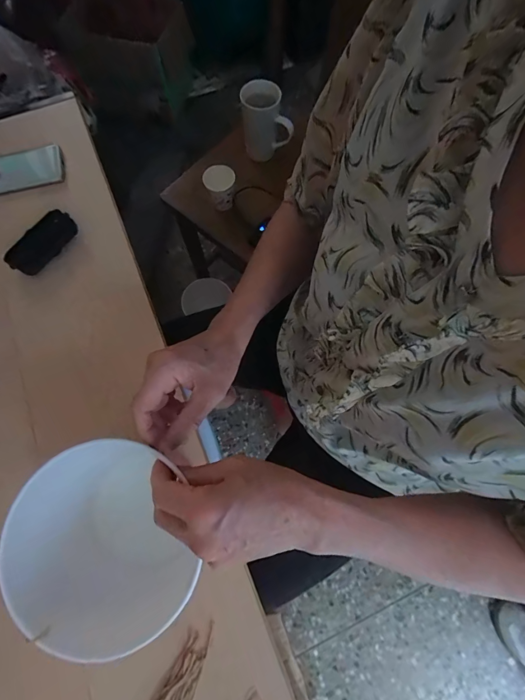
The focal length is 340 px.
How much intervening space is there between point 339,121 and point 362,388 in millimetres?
243

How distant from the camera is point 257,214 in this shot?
76.3cm

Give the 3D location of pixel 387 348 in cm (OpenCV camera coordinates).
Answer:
(9.6, -0.1, 26.4)

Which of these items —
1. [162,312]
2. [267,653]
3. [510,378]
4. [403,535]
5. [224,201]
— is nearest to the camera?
[510,378]

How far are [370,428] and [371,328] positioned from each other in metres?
0.092

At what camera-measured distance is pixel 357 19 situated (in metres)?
0.703

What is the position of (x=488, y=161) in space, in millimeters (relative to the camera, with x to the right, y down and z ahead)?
(119, -100, 180)

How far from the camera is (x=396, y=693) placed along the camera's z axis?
2.935ft

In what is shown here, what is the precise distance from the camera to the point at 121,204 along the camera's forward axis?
1.386 m

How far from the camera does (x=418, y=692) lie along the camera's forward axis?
892mm

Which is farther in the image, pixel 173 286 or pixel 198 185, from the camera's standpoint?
pixel 173 286

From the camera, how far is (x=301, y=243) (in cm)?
40.3

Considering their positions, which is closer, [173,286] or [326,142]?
[326,142]

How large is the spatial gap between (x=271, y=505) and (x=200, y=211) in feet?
2.410

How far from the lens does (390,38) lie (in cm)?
23.4

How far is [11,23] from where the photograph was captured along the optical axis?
1113mm

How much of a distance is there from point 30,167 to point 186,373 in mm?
526

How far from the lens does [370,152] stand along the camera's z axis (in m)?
0.250

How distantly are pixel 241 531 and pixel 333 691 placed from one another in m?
1.010

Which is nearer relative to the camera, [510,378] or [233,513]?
[510,378]

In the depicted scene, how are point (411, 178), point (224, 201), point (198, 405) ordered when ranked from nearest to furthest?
point (411, 178) < point (198, 405) < point (224, 201)

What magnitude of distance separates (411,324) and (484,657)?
1.178m

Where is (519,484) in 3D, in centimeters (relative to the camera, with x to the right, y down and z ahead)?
(17.6, 9.2, 23.6)
